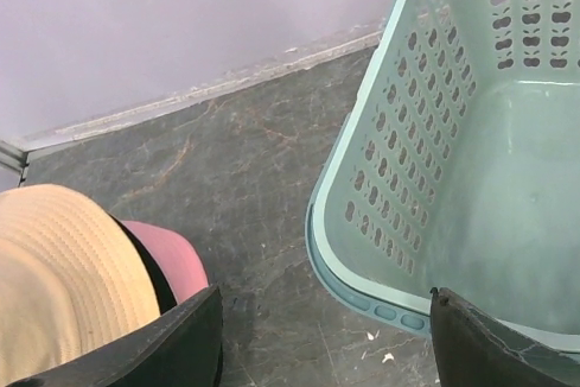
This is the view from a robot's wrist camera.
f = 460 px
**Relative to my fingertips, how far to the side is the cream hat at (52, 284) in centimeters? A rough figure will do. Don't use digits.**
Left by seventeen centimetres

